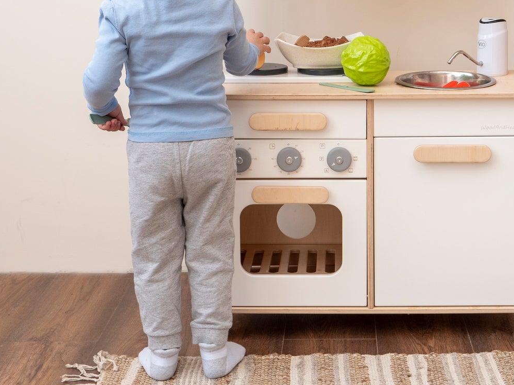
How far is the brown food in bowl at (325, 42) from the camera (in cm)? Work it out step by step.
Endpoints: (295, 40), (348, 42)
Actual size ≈ 15.2 cm
Size in the image = √((348 − 295)² + (42 − 40)²) = 53 px
Focal length ≈ 810 px
Depth = focal length × actual size ÷ size in the image = 810 × 15.2 ÷ 53 = 232.3 cm
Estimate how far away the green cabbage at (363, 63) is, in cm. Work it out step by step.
Endpoints: (365, 35), (365, 85)
Actual size ≈ 13.1 cm
Size in the image = 85 − 35 = 50 px
Depth = focal length × actual size ÷ size in the image = 810 × 13.1 ÷ 50 = 212.2 cm
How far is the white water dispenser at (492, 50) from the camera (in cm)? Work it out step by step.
Endpoints: (492, 18), (492, 75)
Actual size ≈ 16.6 cm
Size in the image = 75 − 18 = 57 px
Depth = focal length × actual size ÷ size in the image = 810 × 16.6 ÷ 57 = 235.9 cm
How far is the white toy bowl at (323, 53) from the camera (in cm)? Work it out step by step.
Endpoints: (277, 36), (363, 36)
Actual size ≈ 24.6 cm
Size in the image = 363 − 277 = 86 px
Depth = focal length × actual size ÷ size in the image = 810 × 24.6 ÷ 86 = 231.7 cm
